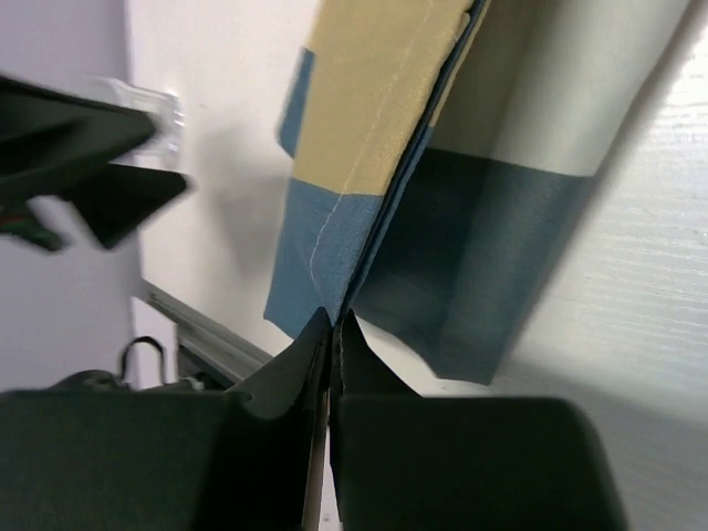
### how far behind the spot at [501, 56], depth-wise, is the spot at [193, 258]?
approximately 296 millimeters

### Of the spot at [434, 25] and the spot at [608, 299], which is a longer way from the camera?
the spot at [608, 299]

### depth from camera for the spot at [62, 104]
approximately 215 millimeters

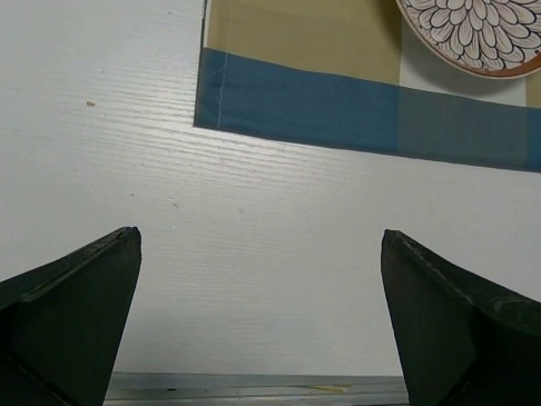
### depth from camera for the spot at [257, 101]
approximately 372 millimeters

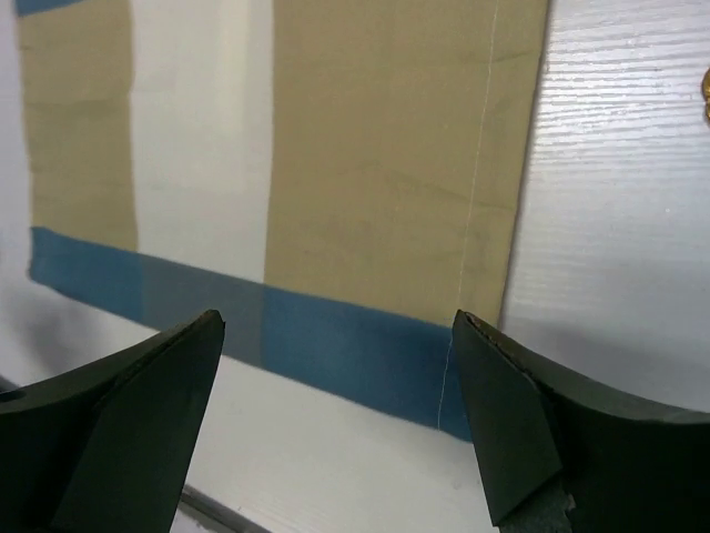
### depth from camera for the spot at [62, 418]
approximately 69 millimeters

